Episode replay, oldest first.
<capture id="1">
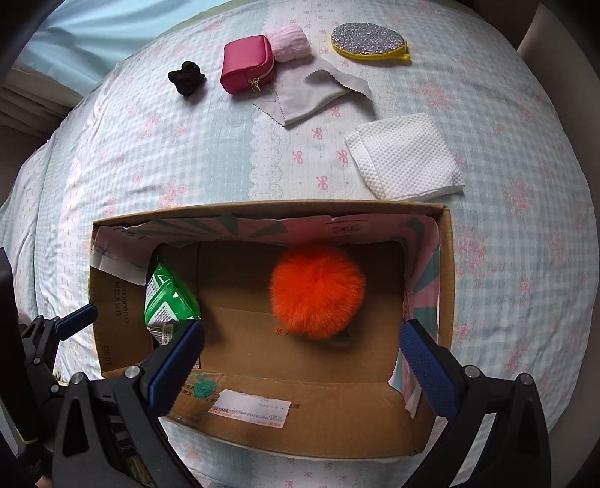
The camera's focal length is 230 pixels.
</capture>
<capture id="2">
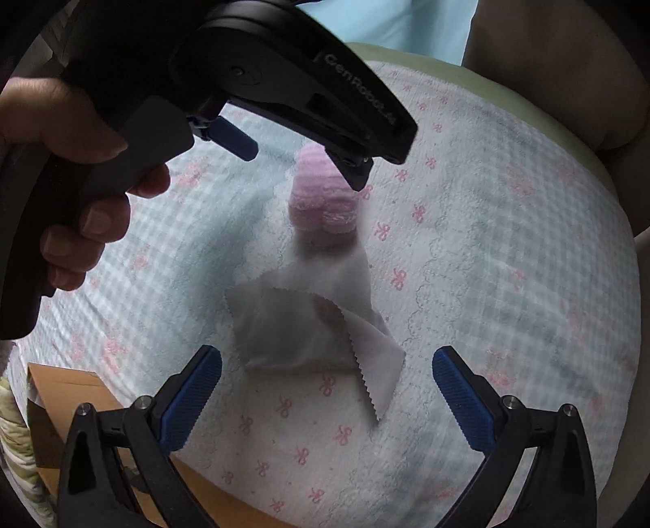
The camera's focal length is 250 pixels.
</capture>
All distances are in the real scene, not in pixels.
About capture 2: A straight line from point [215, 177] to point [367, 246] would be 0.176 m long.
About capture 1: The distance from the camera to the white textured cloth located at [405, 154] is 0.198 m.
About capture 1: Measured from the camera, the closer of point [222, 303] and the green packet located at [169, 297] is the green packet located at [169, 297].
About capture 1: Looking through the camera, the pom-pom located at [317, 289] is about 0.153 m away.
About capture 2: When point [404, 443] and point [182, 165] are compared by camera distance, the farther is point [182, 165].
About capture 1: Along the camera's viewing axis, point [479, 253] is 0.187 m out.
